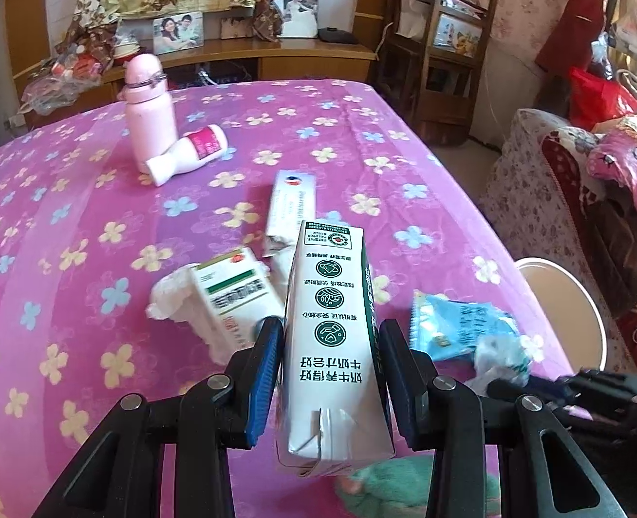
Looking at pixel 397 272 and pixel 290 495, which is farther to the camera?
pixel 397 272

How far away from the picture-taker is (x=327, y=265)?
13.0 centimetres

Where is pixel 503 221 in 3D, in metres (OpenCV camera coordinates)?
(0.652, -0.132, 0.912)

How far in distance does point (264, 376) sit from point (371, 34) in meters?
1.816

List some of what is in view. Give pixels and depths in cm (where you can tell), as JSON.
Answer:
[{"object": "long white box", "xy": [290, 209], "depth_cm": 31.0}, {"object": "red label", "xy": [209, 143], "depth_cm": 35.4}, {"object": "pink flowered tablecloth", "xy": [66, 239]}, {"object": "white tissue", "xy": [169, 292], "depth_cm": 21.5}, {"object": "pink bottle", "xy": [149, 117], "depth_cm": 30.3}]

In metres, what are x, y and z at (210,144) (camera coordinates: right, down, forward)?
(-0.142, -0.148, 0.355)

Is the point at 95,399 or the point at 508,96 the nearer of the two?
the point at 95,399

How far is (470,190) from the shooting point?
117.5 cm

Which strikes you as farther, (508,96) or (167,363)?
(508,96)

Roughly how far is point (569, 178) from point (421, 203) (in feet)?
1.917

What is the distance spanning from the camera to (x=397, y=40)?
1.208 m

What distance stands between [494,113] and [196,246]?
1679mm

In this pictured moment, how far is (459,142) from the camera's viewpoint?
1.390 metres

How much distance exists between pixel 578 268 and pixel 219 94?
988 mm

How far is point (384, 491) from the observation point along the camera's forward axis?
0.133 meters

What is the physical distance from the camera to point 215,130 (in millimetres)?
357

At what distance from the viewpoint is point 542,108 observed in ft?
3.706

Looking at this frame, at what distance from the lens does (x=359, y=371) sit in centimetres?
10.0
